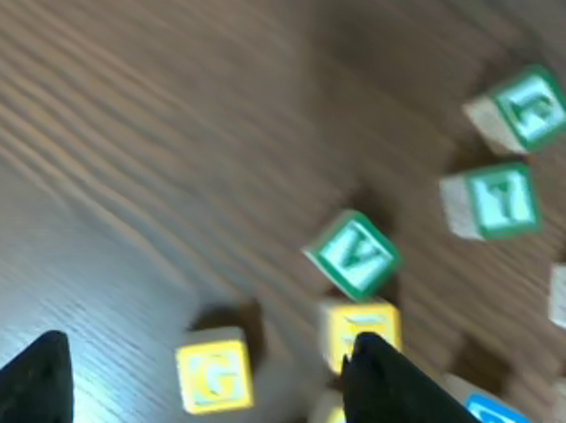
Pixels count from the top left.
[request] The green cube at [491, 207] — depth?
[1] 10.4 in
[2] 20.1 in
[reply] 1
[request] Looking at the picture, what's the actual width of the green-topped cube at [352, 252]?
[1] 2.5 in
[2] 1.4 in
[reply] 2
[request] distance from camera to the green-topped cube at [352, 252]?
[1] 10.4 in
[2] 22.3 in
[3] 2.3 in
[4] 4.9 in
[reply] 1
